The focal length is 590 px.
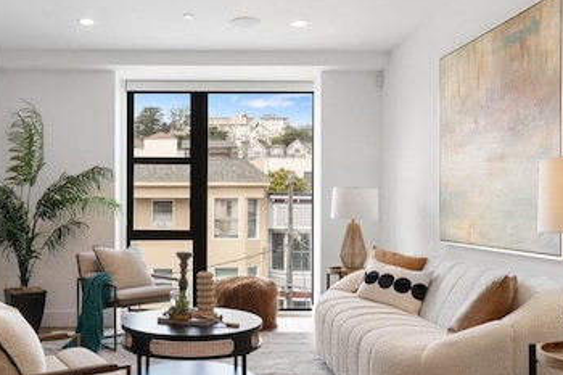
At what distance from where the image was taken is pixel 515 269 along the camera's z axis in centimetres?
379

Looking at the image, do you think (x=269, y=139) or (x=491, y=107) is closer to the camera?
(x=491, y=107)

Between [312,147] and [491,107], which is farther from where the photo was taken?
[312,147]

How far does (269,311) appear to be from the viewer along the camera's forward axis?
5766 mm

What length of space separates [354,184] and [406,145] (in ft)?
2.66

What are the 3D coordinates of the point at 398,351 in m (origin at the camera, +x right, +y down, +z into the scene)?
(0.57, 0.82, 3.03)

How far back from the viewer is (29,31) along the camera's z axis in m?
5.02

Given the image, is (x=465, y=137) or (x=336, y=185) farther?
(x=336, y=185)

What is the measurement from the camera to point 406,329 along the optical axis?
3419 mm

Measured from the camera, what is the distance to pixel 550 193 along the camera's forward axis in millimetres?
2401

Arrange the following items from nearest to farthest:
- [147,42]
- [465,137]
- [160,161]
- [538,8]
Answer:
[538,8]
[465,137]
[147,42]
[160,161]

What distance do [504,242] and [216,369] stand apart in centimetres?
200

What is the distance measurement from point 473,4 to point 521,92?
101 centimetres

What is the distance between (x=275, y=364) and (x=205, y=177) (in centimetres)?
270

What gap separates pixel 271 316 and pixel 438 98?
8.22ft

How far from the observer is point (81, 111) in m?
5.85

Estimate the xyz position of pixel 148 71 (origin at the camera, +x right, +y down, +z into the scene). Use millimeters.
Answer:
(-1380, -1198, 6041)

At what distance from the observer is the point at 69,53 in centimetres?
565

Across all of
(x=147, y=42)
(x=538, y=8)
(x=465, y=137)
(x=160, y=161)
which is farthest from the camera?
(x=160, y=161)

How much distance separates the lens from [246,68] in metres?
5.98

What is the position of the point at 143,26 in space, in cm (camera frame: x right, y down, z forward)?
(-118, -137, 499)

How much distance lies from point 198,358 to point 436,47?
3177 millimetres

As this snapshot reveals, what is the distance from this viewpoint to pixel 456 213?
447cm
